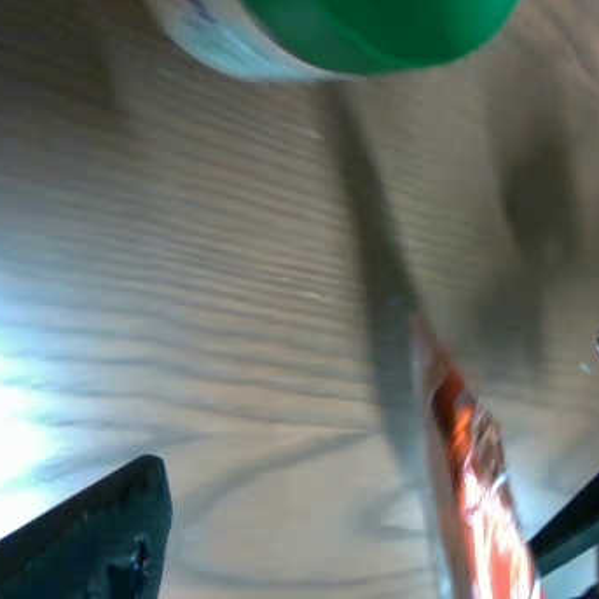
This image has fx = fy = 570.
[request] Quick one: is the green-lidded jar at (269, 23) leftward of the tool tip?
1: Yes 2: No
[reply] 1
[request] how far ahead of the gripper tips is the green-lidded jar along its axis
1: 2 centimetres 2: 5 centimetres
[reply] 2
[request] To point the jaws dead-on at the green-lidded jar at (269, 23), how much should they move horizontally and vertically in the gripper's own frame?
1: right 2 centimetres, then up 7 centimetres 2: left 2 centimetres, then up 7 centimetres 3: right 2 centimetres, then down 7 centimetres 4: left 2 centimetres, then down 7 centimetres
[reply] 2
